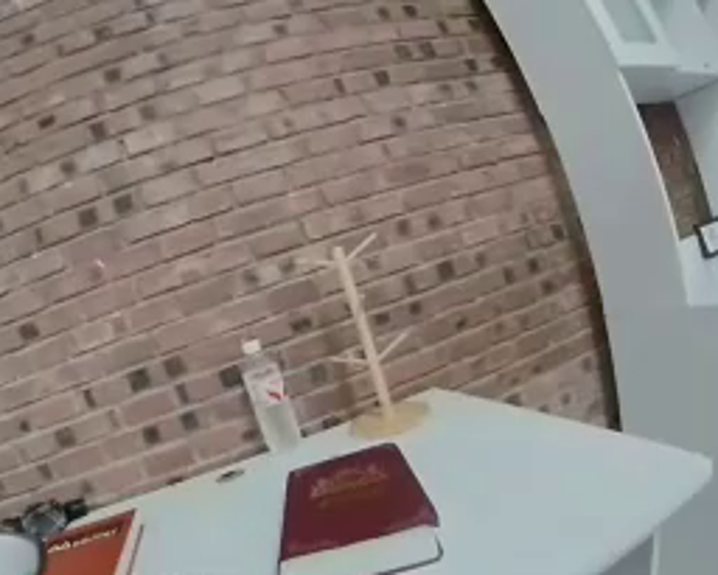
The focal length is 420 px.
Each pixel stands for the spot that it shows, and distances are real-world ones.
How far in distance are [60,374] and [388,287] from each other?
2.361 ft

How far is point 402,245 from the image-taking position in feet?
3.241

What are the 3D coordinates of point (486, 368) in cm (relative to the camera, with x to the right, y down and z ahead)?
(30.7, 18.4, 104.0)

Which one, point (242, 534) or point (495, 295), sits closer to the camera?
point (242, 534)

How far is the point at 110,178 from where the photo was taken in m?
0.768

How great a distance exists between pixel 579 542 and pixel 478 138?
0.963 metres

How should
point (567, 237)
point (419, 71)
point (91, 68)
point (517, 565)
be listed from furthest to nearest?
point (567, 237), point (419, 71), point (91, 68), point (517, 565)

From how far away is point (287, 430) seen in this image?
0.760 m

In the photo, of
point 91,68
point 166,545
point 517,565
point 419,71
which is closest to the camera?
point 517,565

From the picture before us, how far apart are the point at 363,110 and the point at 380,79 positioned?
102 mm

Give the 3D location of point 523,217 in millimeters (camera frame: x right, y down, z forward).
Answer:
(415, -180, 1130)

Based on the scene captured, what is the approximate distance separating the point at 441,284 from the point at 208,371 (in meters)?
0.555

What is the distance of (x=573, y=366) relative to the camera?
1.151m

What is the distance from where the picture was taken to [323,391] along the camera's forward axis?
0.882 metres

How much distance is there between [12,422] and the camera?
624 mm

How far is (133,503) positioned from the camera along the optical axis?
667 millimetres

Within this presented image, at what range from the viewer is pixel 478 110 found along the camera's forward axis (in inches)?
44.13

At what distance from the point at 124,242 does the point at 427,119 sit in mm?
754

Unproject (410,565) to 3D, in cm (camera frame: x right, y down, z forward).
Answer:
(6.3, 25.2, 35.8)

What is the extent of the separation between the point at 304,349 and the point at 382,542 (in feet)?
1.812

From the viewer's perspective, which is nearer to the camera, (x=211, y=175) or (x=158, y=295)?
(x=158, y=295)

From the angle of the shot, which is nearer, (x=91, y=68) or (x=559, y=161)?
(x=91, y=68)

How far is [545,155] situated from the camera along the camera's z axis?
3.900 feet
